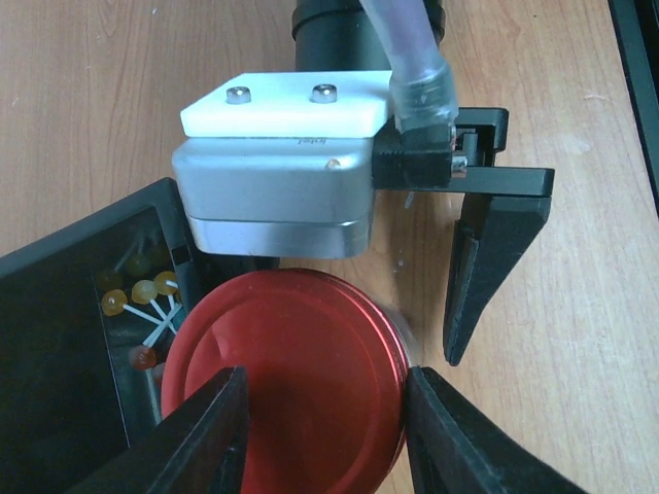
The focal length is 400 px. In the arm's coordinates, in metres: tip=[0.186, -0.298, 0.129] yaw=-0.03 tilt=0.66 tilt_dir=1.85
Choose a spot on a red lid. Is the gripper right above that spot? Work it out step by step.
Red lid: pixel (321, 354)
Spot straight below the gripper: (328, 394)
Error right in the image ≈ 0.000 m
Error up in the image ≈ 0.009 m
Image right, in the arm's axes = (cos(yaw), sin(yaw)) = (cos(-0.03), sin(-0.03)) = (1.000, -0.030)
Image up, in the arm's axes = (-sin(yaw), cos(yaw)) = (0.030, 1.000)
Move = error right × image right + error up × image up = 0.000 × (1.000, -0.030) + 0.009 × (0.030, 1.000) = (0.000, 0.009) m
Goal = tip + move = (0.186, -0.298) + (0.000, 0.009) = (0.186, -0.289) m
Distance to move = √(0.000² + 0.009²) = 0.009 m
Lined up (within 0.02 m)? 0.009 < 0.02, so yes
